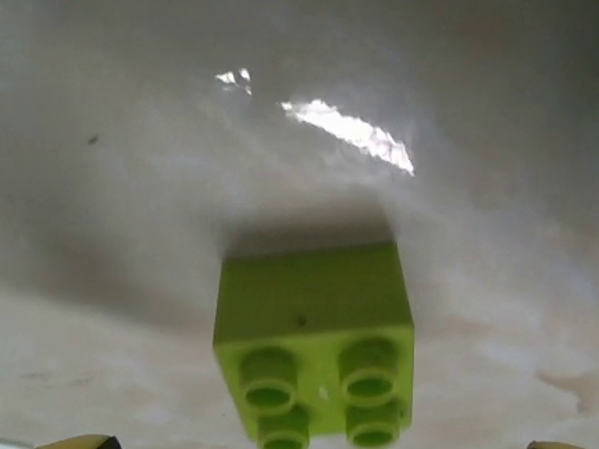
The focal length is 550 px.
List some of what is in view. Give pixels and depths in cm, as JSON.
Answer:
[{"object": "lime green two-by-two lego", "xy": [314, 344], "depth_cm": 8.4}]

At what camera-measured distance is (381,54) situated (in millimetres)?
74

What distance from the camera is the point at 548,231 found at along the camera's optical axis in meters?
0.095

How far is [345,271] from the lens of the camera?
0.092 meters

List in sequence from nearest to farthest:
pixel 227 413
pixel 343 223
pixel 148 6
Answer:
pixel 148 6, pixel 343 223, pixel 227 413

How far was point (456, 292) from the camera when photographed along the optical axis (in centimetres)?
10.5

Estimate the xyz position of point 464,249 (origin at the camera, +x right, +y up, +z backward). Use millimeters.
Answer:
(30, -5, -97)

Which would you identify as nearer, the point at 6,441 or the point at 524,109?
the point at 524,109

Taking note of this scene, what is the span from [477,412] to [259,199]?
3.36 inches

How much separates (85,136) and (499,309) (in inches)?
3.23

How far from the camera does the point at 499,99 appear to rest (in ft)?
0.257

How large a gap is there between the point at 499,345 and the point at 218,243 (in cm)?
6.5

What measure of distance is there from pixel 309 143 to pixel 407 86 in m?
0.016

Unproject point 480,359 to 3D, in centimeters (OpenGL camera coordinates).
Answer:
(4.0, -3.0, -11.9)

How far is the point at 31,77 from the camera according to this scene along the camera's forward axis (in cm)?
7.5

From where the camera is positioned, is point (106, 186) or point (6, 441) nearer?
point (106, 186)

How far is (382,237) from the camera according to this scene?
9.5 centimetres

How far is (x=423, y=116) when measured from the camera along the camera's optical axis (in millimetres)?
80
